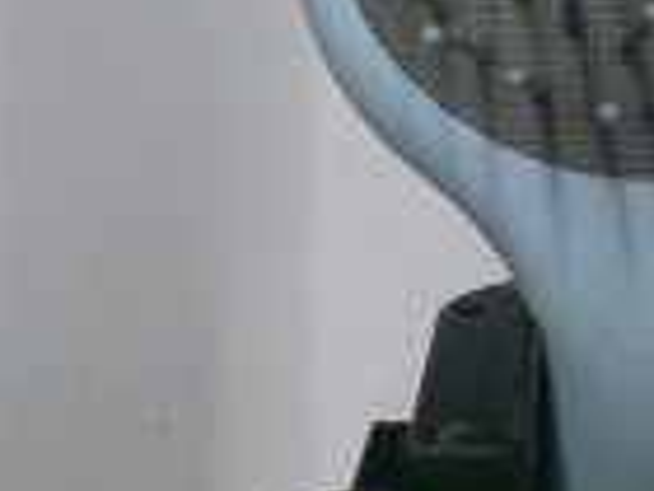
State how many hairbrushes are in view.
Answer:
There is one hairbrush.
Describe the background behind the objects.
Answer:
A plain, pale grey-white surface
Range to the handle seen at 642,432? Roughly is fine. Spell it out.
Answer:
three inches
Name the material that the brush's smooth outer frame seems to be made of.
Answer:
Light blue plastic
